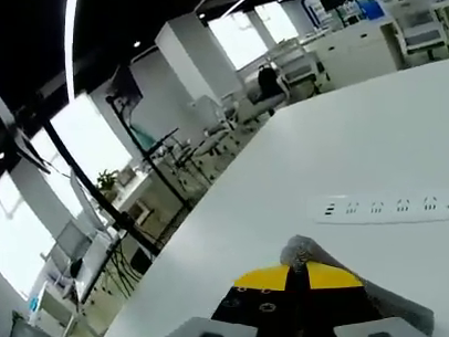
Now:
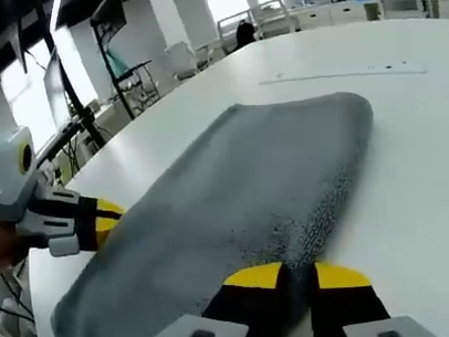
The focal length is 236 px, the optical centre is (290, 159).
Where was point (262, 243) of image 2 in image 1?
out of view
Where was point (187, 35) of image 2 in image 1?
[209, 87]
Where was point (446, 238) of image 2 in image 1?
out of view
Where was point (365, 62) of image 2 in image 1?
[427, 190]
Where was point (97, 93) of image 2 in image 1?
[130, 155]
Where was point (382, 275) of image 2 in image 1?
out of view
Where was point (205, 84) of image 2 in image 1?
[247, 195]
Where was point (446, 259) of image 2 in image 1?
out of view
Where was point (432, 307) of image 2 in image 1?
out of view
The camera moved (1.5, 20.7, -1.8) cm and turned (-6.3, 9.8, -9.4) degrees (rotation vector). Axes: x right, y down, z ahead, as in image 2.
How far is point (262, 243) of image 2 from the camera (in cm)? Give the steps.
Match in image 1: out of view, so can't triangulate
Depth ≈ 12.7 cm
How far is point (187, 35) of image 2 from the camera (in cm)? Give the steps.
Match in image 1: (209, 87)
Lens distortion: too large to triangulate
Depth ≈ 356.8 cm
